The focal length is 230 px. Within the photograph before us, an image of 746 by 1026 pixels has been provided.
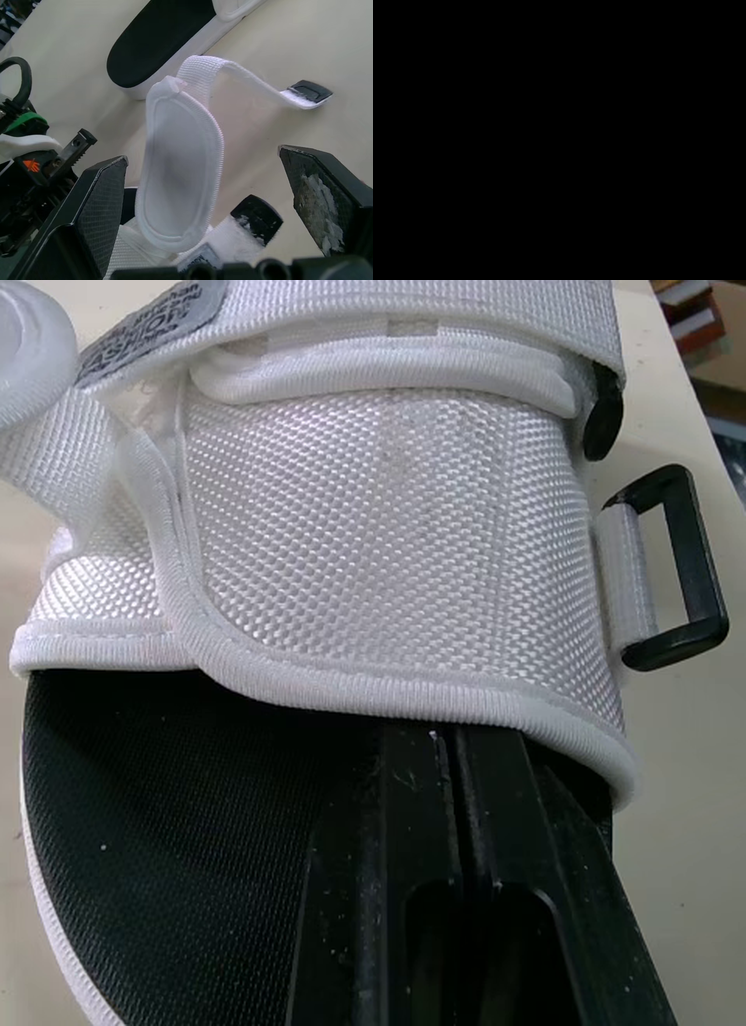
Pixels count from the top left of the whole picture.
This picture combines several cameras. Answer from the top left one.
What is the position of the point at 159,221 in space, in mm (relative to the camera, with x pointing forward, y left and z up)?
(113, 13, -41)

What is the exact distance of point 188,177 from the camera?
0.11 m

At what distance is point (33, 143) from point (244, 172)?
0.502 ft

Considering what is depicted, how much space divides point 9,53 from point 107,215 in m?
0.55

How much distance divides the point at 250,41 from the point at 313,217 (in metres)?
0.15

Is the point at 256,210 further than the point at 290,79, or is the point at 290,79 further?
the point at 290,79

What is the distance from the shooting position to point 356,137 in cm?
11.9

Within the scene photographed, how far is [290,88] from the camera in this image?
145 millimetres

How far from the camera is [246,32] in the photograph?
185 millimetres

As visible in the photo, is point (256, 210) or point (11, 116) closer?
point (256, 210)

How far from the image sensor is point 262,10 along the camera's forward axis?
7.26 inches

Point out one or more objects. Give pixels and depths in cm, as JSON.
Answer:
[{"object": "raised strap", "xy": [180, 175], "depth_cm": 11.1}]

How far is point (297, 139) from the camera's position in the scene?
0.13m

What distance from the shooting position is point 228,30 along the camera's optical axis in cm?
20.8

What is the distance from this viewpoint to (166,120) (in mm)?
112

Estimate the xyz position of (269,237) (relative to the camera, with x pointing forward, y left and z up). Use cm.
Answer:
(10.7, -3.9, -4.6)

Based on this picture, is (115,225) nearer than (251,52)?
Yes

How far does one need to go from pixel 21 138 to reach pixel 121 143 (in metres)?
0.08
